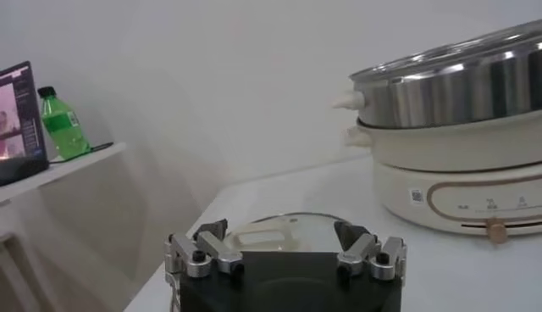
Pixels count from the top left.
<question>Please report the distance between the lens and the point at (508, 144). Report lengths in cm.</question>
<answer>28.2</answer>
<question>Between the point at (329, 116) and the point at (483, 146), which is at greater depth?</question>
<answer>point at (329, 116)</answer>
<question>Compare the depth of the point at (167, 135) and the point at (2, 229). Which is farther?</question>
<answer>point at (2, 229)</answer>
<question>What distance separates the point at (523, 186) from the camera, in cm?</question>
<answer>28.8</answer>
<question>Camera-to-point at (140, 181) range, in cm?</question>
<answer>90.4</answer>
<question>Straight-line distance, the point at (167, 135) to the point at (329, 116), in cm?</question>
<answer>47.4</answer>
<question>Straight-line distance, the point at (483, 146) to the point at (508, 144), in cm?</question>
<answer>2.0</answer>
<question>Please compute the straight-line distance between the point at (140, 181) and the point at (523, 186). Report lengths in cm.</question>
<answer>92.9</answer>
